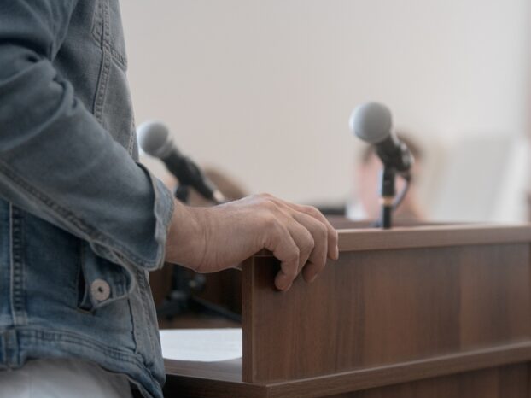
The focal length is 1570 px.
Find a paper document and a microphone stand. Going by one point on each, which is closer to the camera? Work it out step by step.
Paper document: at (202, 344), depth ~ 189.1 cm
Microphone stand: at (189, 288), depth ~ 209.0 cm
Compare the depths: 189.1 < 209.0
Answer: paper document
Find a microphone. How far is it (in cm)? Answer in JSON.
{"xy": [176, 160], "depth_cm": 214.2}
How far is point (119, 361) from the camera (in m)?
1.571
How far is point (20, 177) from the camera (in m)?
1.509
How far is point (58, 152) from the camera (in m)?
1.514
